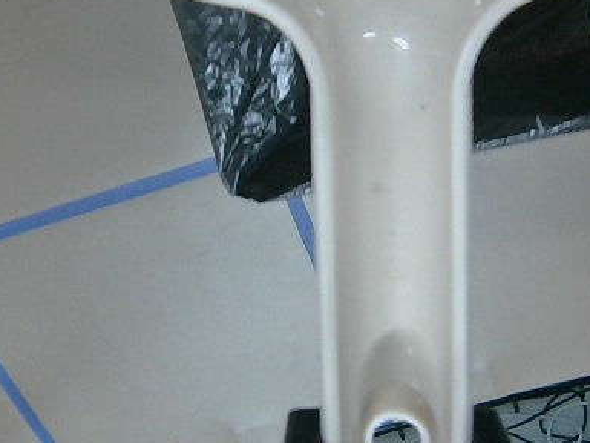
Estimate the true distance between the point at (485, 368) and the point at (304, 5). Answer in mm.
390 mm.
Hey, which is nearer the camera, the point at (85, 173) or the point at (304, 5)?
The point at (304, 5).
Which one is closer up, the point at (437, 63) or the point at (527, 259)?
The point at (437, 63).
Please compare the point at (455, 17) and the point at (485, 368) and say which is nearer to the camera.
The point at (455, 17).
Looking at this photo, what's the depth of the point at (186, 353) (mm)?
486 mm.
